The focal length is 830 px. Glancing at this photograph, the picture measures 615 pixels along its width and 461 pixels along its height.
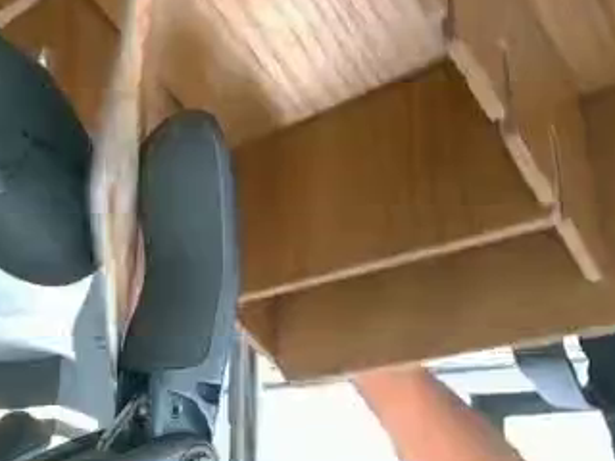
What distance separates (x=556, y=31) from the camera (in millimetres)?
222

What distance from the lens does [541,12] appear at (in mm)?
218

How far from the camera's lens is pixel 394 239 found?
8.43 inches

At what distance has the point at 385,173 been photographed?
0.736 feet

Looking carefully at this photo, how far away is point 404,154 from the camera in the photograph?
0.23 meters

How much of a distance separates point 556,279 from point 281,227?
0.228 ft

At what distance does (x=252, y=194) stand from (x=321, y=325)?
0.04 meters

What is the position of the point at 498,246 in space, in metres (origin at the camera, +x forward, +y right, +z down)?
(0.231, 0.048, 0.005)

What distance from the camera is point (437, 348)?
22.8 centimetres

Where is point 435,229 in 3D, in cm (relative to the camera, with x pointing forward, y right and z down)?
(21.1, 2.9, 0.0)

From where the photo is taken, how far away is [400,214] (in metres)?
0.22

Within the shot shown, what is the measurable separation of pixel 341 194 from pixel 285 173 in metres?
0.02

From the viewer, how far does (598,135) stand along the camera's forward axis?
23.1 centimetres

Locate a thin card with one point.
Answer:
(129, 83)
